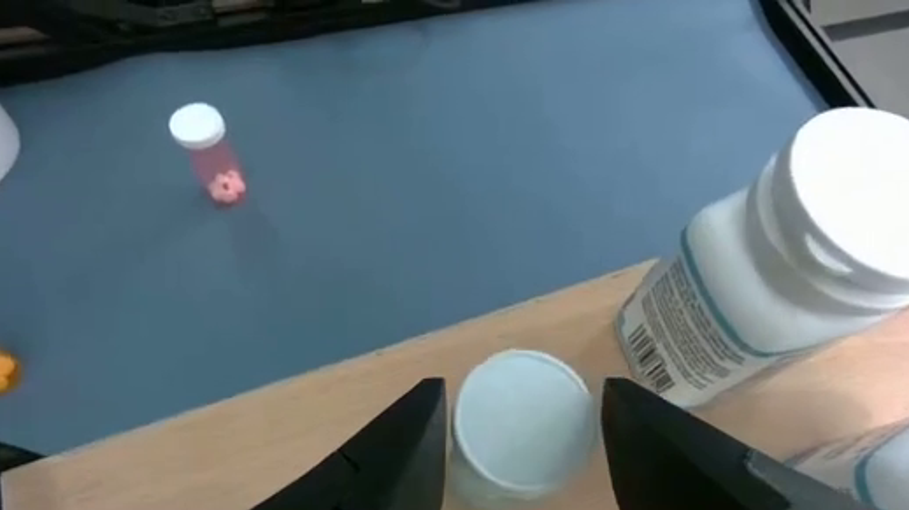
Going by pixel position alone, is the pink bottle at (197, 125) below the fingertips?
No.

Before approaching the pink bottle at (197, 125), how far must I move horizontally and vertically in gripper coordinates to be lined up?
You'd move 16.1 centimetres to the left and 4.3 centimetres up.

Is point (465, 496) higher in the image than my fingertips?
No.

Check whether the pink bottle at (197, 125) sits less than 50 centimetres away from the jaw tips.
Yes

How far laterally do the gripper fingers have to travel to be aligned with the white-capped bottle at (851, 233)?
About 5.6 centimetres to the right, I think.

